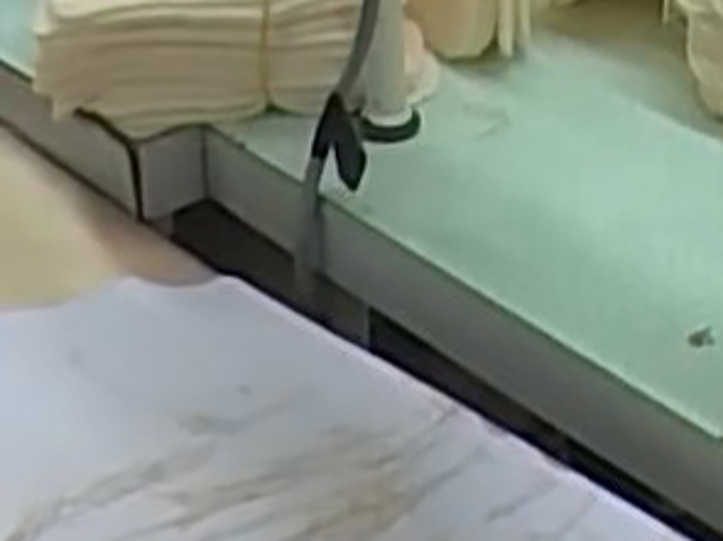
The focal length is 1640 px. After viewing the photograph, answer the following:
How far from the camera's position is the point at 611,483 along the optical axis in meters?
0.54

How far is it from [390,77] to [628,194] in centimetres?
10.6

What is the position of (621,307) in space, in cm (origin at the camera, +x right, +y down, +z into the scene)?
(9.2, 1.3, 57.8)

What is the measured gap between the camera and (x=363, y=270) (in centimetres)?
64.2

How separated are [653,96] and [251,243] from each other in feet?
0.60

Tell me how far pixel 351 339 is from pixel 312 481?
8.4 cm

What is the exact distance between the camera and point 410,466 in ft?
1.82

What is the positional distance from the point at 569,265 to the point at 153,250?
6.63 inches

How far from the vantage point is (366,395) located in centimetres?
59.0

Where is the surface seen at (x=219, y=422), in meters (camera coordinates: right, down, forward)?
(-0.047, 0.052, 0.580)

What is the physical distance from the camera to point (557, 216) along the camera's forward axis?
63.6 cm

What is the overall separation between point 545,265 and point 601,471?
87 mm

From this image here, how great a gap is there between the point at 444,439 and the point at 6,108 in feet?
0.94

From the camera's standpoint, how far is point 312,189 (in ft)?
2.12

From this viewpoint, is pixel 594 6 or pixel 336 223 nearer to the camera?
pixel 336 223

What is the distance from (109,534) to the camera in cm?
54.0

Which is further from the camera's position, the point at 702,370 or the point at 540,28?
the point at 540,28

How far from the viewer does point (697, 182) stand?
2.128 feet

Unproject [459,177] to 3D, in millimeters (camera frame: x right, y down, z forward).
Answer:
(39, -37, 659)

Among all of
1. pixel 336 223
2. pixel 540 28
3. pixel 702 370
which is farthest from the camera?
pixel 540 28

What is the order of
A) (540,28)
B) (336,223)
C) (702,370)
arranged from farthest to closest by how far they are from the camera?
(540,28) > (336,223) > (702,370)

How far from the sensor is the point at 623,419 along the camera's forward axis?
540 millimetres

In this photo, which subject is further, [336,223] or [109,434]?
[336,223]
